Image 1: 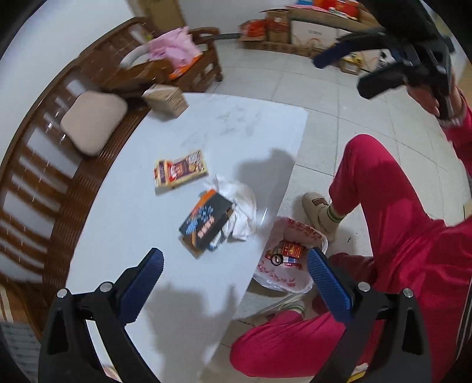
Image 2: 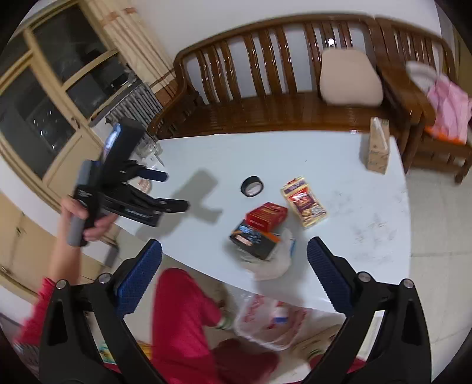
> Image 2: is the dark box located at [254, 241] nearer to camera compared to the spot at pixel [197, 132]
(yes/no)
Yes.
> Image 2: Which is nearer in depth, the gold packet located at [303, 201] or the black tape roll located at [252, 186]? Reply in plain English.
I'd say the gold packet.
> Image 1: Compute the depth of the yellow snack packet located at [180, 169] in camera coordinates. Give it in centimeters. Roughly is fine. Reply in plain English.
Roughly 36 centimetres from the viewpoint.
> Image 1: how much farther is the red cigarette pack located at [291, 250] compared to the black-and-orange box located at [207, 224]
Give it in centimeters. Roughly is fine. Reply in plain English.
By about 44 centimetres.
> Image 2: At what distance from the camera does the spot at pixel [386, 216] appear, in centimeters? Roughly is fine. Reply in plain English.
29 centimetres, roughly.
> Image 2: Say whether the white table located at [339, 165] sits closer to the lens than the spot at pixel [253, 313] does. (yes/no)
Yes.
